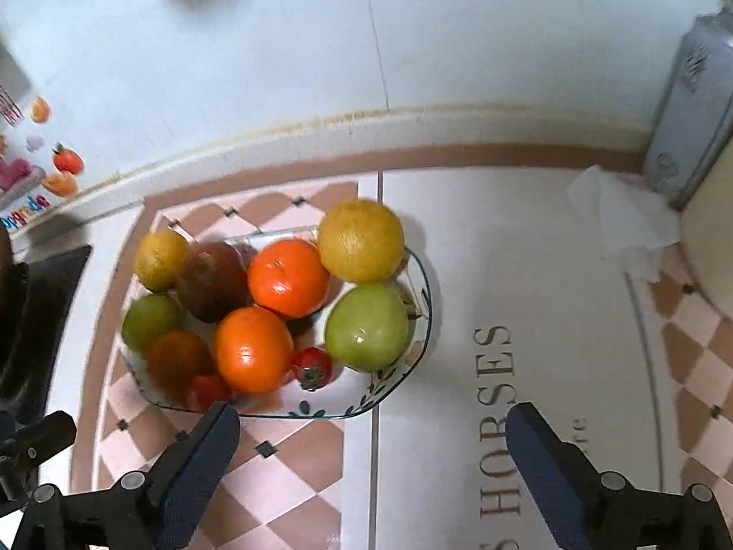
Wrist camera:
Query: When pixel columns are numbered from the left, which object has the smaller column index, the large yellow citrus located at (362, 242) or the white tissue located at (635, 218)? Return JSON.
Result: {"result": "the large yellow citrus"}
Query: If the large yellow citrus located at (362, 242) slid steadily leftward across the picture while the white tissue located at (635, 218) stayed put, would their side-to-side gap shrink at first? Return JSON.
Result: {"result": "no"}
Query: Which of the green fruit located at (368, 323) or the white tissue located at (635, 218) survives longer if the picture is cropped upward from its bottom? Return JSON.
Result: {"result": "the white tissue"}
